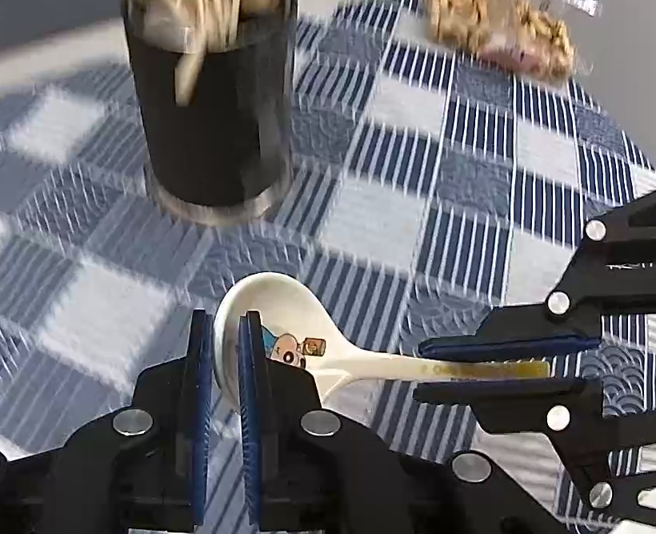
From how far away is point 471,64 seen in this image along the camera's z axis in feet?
1.67

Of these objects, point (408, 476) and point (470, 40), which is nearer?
point (408, 476)

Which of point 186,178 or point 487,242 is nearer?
point 186,178

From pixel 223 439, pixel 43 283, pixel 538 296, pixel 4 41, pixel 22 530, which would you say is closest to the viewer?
pixel 22 530

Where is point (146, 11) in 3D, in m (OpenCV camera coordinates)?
(-0.108, -0.158, 0.260)

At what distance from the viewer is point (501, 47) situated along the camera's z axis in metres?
0.48

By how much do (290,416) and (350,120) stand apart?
0.38 m

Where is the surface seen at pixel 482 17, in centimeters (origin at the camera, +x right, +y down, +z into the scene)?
(19.2, -27.5, 49.9)

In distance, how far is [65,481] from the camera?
0.06m

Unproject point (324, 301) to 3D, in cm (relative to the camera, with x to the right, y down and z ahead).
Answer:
(-0.2, 2.4, 34.2)

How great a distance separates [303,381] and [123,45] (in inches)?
19.45

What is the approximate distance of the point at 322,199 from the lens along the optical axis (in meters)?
0.39

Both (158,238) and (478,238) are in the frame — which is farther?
(478,238)

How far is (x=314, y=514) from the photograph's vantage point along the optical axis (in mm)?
72

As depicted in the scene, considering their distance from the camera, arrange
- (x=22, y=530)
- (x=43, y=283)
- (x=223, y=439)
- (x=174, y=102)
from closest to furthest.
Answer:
(x=22, y=530) < (x=174, y=102) < (x=223, y=439) < (x=43, y=283)

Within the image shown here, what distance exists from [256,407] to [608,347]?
1.192 ft

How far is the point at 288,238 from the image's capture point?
364 millimetres

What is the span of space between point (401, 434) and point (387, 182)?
203mm

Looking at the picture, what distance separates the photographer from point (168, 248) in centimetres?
34.5

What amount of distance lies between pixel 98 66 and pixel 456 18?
0.40m

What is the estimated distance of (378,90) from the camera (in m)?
0.46

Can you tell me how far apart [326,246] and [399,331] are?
8.4cm

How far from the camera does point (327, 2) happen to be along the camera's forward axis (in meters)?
0.54
